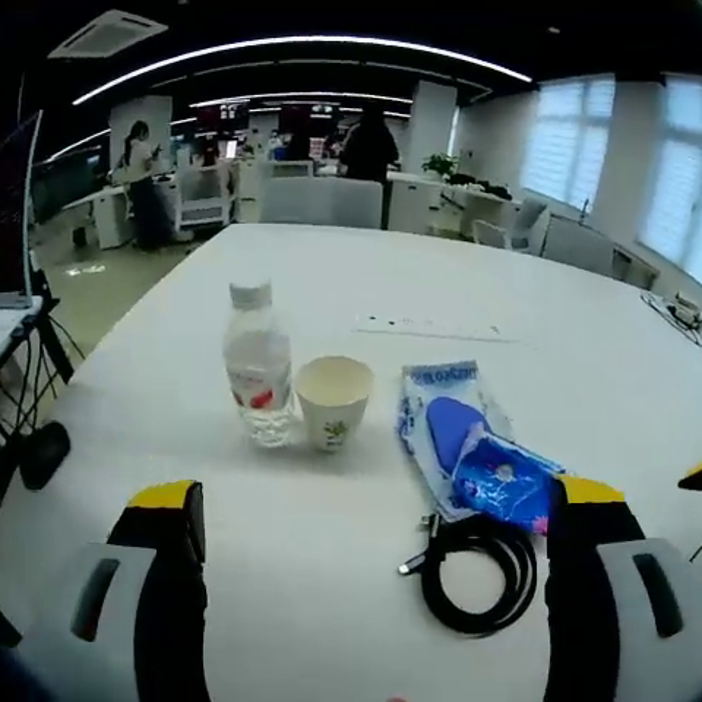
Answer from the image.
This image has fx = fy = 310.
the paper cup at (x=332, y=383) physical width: 6.0 cm.
